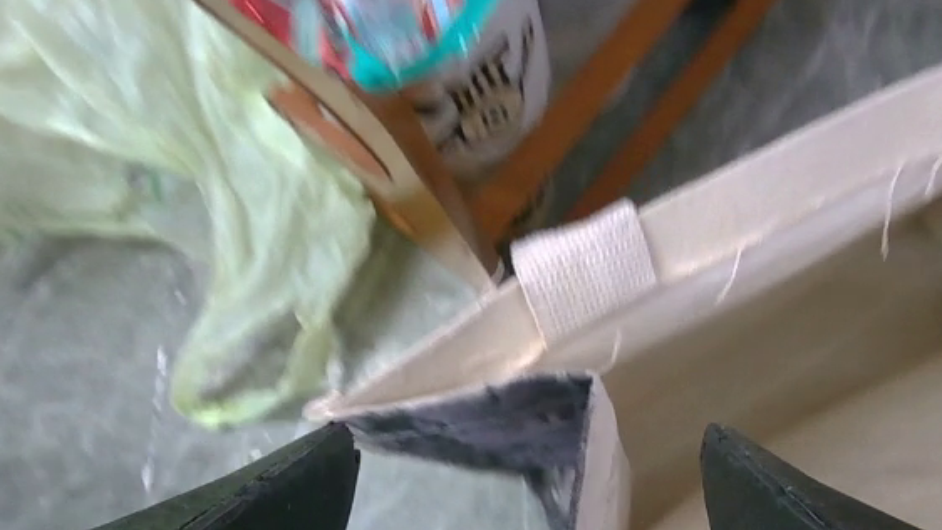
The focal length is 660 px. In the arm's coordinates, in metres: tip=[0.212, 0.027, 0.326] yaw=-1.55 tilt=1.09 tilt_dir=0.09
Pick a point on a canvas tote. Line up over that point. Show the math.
Canvas tote: at (850, 296)
Going straight down, the gripper lands at: (607, 479)
Error right in the image ≈ 0.173 m
Error up in the image ≈ 0.125 m
Image right, in the arm's axes = (cos(yaw), sin(yaw)) = (cos(-1.55), sin(-1.55)) = (0.021, -1.000)
Image up, in the arm's axes = (-sin(yaw), cos(yaw)) = (1.000, 0.021)
Move = error right · image right + error up · image up = 0.173 · (0.021, -1.000) + 0.125 · (1.000, 0.021) = (0.129, -0.170) m
Goal = tip + move = (0.212, 0.027) + (0.129, -0.170) = (0.341, -0.143) m
Length of the move = √(0.129² + (-0.170)²) = 0.213 m
Lined up to begin with (within 0.02 m)? 0.213 ≥ 0.02, so no
